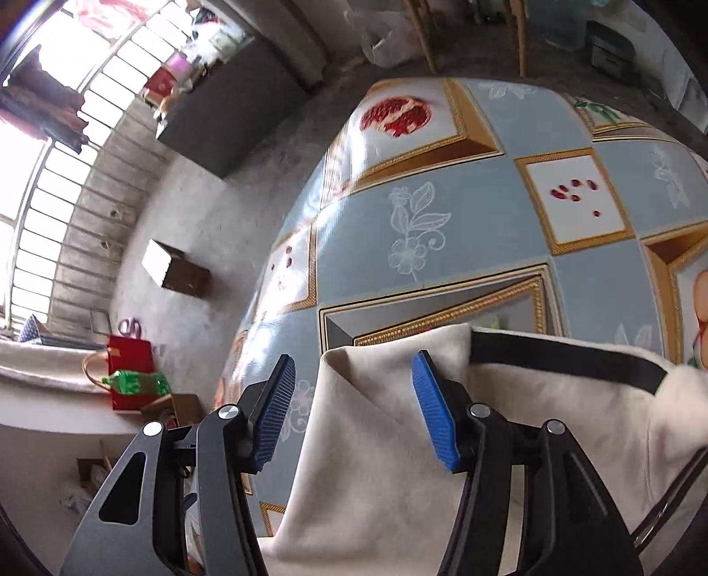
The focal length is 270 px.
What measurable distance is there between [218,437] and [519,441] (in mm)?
86

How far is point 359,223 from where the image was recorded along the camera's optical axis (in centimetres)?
15.9

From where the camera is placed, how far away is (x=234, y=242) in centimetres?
93.0

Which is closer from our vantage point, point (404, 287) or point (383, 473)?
point (383, 473)

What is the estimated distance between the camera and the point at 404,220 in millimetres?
147

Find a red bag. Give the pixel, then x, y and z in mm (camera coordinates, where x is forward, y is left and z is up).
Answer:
(132, 355), at (982, 1062, -304)

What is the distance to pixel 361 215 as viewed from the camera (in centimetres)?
16.0

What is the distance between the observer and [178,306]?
1.026 m

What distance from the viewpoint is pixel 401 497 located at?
0.102m

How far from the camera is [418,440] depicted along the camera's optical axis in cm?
10.6

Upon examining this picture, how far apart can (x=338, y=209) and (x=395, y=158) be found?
0.050 m

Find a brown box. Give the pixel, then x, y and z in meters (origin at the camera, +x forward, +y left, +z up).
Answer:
[177, 270], at (0.841, 0.630, 0.080)

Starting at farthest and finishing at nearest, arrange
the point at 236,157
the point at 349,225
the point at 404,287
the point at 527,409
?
the point at 236,157, the point at 349,225, the point at 404,287, the point at 527,409

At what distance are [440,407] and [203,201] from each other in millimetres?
1350

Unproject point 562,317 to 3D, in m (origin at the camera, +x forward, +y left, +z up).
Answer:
(0.101, -0.101, -0.012)

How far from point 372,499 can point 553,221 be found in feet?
0.552

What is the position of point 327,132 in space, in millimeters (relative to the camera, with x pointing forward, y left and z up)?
(861, 87, 578)

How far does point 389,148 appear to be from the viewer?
0.163 meters

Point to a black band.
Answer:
(567, 359)

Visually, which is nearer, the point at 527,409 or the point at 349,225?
the point at 527,409
